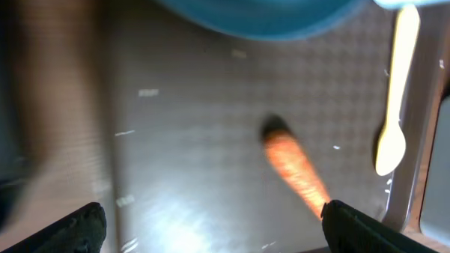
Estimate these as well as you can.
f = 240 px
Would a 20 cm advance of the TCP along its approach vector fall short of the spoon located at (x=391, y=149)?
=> no
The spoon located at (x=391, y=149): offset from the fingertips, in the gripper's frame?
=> You'd move 183 mm right, 55 mm down and 141 mm forward.
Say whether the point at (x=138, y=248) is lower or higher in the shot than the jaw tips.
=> The point at (x=138, y=248) is lower in the shot.
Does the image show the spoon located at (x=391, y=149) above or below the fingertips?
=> The spoon located at (x=391, y=149) appears above the fingertips in the image.
